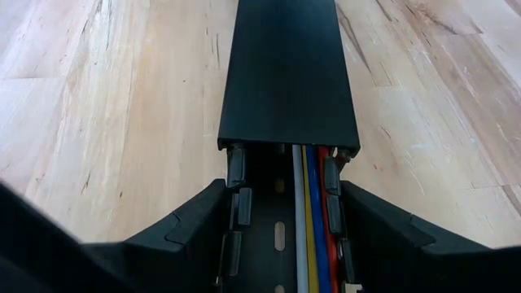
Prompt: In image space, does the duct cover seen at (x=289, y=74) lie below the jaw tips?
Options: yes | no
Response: no

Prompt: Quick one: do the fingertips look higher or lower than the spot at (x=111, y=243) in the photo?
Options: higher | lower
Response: higher

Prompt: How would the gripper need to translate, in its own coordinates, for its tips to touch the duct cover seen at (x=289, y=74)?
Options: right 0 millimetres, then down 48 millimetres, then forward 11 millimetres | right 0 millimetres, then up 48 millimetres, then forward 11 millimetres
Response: right 0 millimetres, then up 48 millimetres, then forward 11 millimetres

